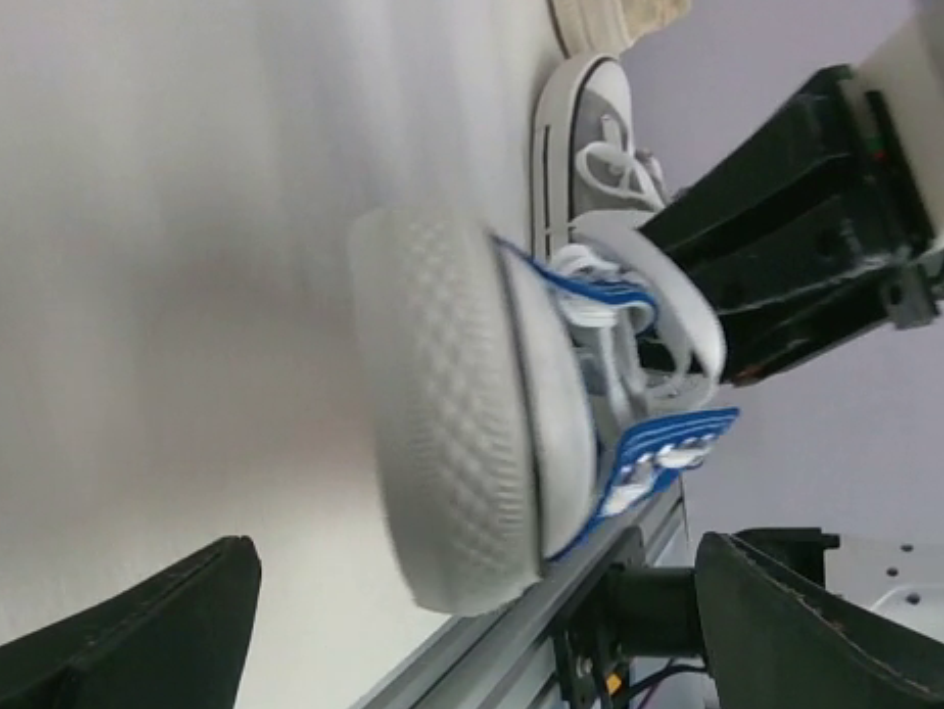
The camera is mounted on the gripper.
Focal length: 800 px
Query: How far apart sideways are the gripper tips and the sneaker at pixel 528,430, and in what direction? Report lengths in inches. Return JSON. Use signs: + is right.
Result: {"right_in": 0.4}
